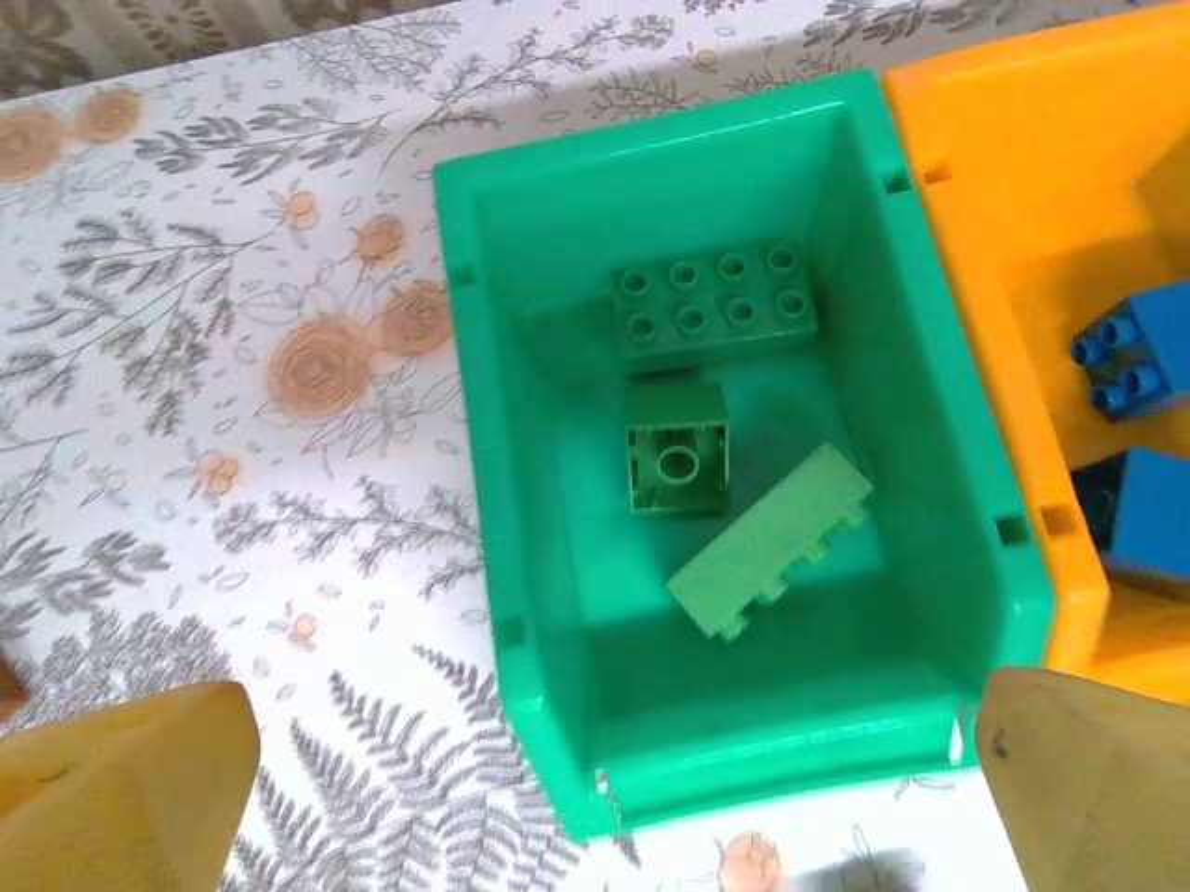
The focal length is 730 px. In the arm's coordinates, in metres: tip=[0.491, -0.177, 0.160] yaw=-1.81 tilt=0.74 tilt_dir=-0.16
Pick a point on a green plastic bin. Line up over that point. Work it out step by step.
Green plastic bin: pixel (646, 723)
Going straight down, the gripper lands at: (646, 681)
Gap right in the image ≈ 0.000 m
Gap up in the image ≈ -0.011 m
Image right, in the arm's axes = (cos(yaw), sin(yaw)) = (cos(-1.81), sin(-1.81)) = (-0.237, -0.972)
Image up, in the arm's axes = (-sin(yaw), cos(yaw)) = (0.972, -0.237)
Move = gap right · image right + gap up · image up = 0.000 · (-0.237, -0.972) + (-0.011) · (0.972, -0.237) = (-0.011, 0.003) m
Target = tip + move = (0.491, -0.177) + (-0.011, 0.003) = (0.480, -0.174) m
Distance to move = √((-0.011)² + 0.003²) = 0.011 m
Already lined up (within 0.02 m)? 0.011 < 0.02, so yes
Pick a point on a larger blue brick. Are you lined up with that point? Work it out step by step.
Larger blue brick: pixel (1135, 352)
Going straight down, the gripper lands at: (646, 681)
Gap right in the image ≈ 0.149 m
Gap up in the image ≈ 0.092 m
Image right, in the arm's axes = (cos(yaw), sin(yaw)) = (cos(-1.81), sin(-1.81)) = (-0.237, -0.972)
Image up, in the arm's axes = (-sin(yaw), cos(yaw)) = (0.972, -0.237)
Move = gap right · image right + gap up · image up = 0.149 · (-0.237, -0.972) + 0.092 · (0.972, -0.237) = (0.054, -0.167) m
Target = tip + move = (0.491, -0.177) + (0.054, -0.167) = (0.545, -0.344) m
Distance to move = √(0.054² + (-0.167)²) = 0.176 m
Lined up (within 0.02 m)? 0.176 ≥ 0.02, so no
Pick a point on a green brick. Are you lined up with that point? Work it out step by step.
Green brick: pixel (820, 497)
Going straight down, the gripper lands at: (646, 681)
Gap right in the image ≈ 0.052 m
Gap up in the image ≈ 0.050 m
Image right, in the arm's axes = (cos(yaw), sin(yaw)) = (cos(-1.81), sin(-1.81)) = (-0.237, -0.972)
Image up, in the arm's axes = (-sin(yaw), cos(yaw)) = (0.972, -0.237)
Move = gap right · image right + gap up · image up = 0.052 · (-0.237, -0.972) + 0.050 · (0.972, -0.237) = (0.036, -0.062) m
Target = tip + move = (0.491, -0.177) + (0.036, -0.062) = (0.527, -0.239) m
Distance to move = √(0.036² + (-0.062)²) = 0.072 m
Lined up (within 0.02 m)? 0.072 ≥ 0.02, so no
